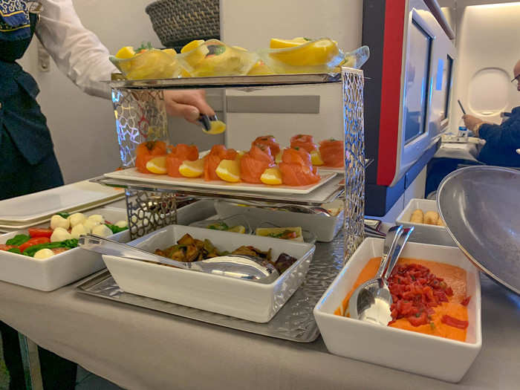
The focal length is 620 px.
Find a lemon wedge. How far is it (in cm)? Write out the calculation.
Position in the image: (287, 42)
Opposite edges: (269, 44), (310, 39)
Span in pixels = sqrt((310 - 269)**2 + (44 - 39)**2) = 41 px
Actual span ~ 5.5 cm
Distance = focal length * actual span / span in pixels = 620 * 5.5 / 41 = 83.2 cm
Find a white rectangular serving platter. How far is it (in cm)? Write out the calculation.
Position in the image: (216, 183)
Opposite edges: (105, 174), (330, 179)
Span in pixels = sqrt((330 - 105)**2 + (179 - 174)**2) = 225 px
Actual span ~ 32.3 cm
Distance = focal length * actual span / span in pixels = 620 * 32.3 / 225 = 89.0 cm
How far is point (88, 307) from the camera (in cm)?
85.5
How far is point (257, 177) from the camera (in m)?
0.89
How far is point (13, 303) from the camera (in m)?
0.91
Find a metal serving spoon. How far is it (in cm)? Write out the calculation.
Position in the image: (206, 265)
Opposite edges: (78, 243), (278, 274)
Span in pixels = sqrt((278 - 78)**2 + (274 - 243)**2) = 202 px
Actual span ~ 27.3 cm
Distance = focal length * actual span / span in pixels = 620 * 27.3 / 202 = 83.8 cm
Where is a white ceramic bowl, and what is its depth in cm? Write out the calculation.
Position in the image: (212, 284)
Opposite edges: (107, 267), (301, 280)
Span in pixels = sqrt((301 - 107)**2 + (280 - 267)**2) = 194 px
Actual span ~ 25.9 cm
Distance = focal length * actual span / span in pixels = 620 * 25.9 / 194 = 82.8 cm
